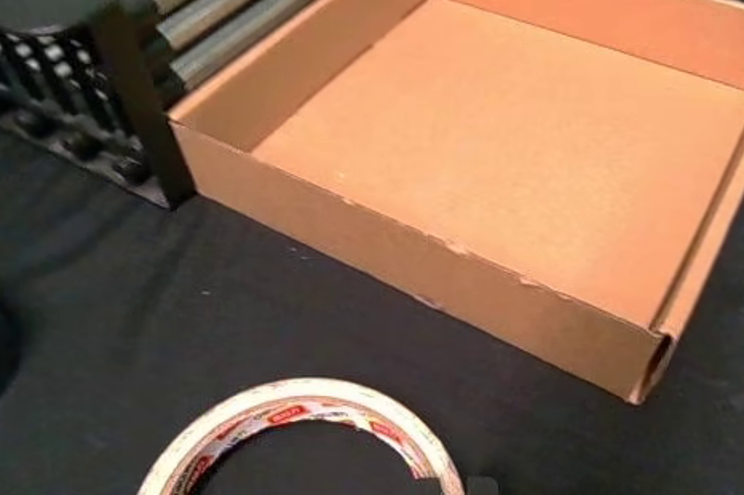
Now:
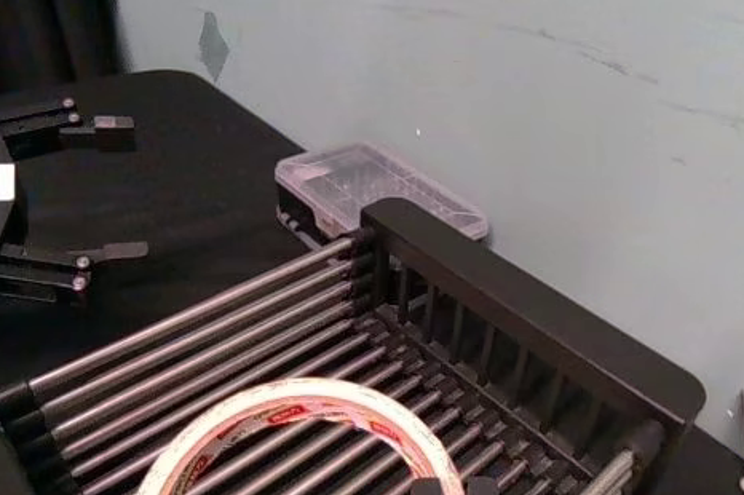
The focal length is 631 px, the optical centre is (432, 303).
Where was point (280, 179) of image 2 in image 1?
out of view
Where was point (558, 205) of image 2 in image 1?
out of view
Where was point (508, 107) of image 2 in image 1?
out of view
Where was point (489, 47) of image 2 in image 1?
out of view
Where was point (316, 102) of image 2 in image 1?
out of view
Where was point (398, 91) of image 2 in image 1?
out of view
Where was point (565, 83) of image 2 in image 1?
out of view
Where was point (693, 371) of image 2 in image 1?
out of view
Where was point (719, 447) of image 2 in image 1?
out of view
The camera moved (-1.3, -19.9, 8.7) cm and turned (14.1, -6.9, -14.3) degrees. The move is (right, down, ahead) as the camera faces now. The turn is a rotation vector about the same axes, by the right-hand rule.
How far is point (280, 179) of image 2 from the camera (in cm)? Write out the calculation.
In image 1: out of view, so can't triangulate
Estimated depth ≈ 48.5 cm
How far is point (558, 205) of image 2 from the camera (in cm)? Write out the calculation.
In image 1: out of view, so can't triangulate
Estimated depth ≈ 40.6 cm
